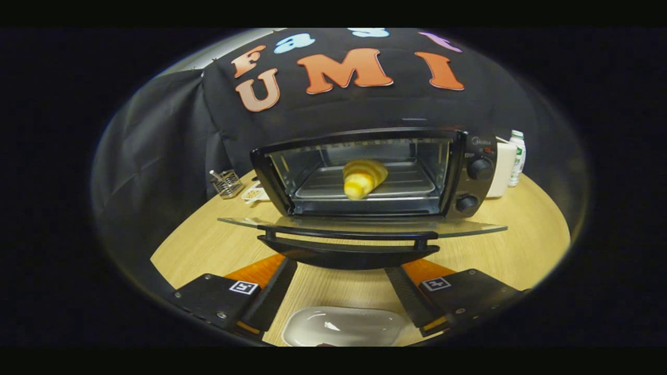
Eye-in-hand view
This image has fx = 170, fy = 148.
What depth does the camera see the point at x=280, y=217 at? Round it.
0.38 m

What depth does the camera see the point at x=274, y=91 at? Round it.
0.68 m

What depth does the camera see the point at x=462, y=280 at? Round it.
0.07 m

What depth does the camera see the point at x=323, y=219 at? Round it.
0.33 m

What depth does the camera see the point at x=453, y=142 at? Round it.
0.16 m

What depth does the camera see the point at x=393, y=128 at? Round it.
0.19 m

